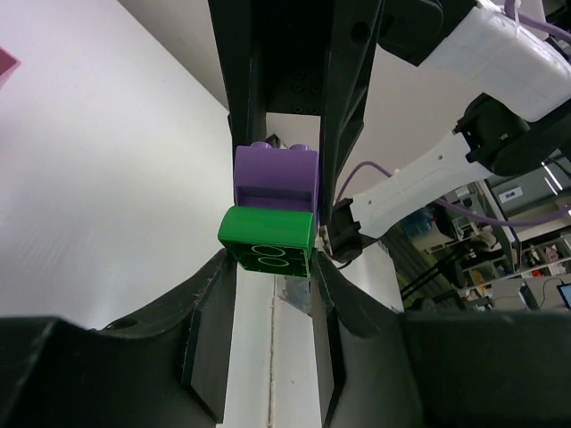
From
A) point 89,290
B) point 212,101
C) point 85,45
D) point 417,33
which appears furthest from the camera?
point 212,101

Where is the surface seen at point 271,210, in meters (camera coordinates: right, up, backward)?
(-0.006, 0.001, -0.129)

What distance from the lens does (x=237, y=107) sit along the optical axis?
156mm

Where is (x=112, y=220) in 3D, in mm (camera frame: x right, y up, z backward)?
(-192, -7, -380)

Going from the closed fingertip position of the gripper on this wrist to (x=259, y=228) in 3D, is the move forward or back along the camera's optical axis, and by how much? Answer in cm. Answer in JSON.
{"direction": "back", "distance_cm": 2.5}

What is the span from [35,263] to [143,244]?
0.370 ft

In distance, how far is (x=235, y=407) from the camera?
0.408 m

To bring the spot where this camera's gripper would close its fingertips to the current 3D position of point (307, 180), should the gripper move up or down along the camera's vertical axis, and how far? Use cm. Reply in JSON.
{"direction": "up", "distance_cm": 3.1}

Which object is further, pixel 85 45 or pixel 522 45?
pixel 85 45

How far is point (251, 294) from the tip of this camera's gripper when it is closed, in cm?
38.4

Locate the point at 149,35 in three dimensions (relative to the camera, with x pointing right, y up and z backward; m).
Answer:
(-0.235, 0.302, -0.584)

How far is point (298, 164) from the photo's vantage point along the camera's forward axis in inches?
5.15

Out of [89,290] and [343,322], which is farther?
[89,290]

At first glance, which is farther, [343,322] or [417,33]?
[417,33]

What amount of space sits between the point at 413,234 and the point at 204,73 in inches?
170.82

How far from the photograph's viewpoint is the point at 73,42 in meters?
0.441

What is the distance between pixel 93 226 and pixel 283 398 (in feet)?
1.082

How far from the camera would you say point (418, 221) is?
454.5cm

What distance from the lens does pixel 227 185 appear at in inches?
23.03

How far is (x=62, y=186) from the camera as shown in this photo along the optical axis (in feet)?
1.142

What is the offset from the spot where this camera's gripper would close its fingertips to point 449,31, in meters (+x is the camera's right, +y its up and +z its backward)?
(0.128, 0.157, -0.114)

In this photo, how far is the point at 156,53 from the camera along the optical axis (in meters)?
0.578

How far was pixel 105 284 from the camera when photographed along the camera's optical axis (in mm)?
342

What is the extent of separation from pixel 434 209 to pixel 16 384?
497.2 centimetres

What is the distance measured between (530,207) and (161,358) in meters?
5.616

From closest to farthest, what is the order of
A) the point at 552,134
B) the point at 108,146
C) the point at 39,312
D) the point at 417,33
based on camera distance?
the point at 417,33 < the point at 39,312 < the point at 552,134 < the point at 108,146

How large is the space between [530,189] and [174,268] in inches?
214.03
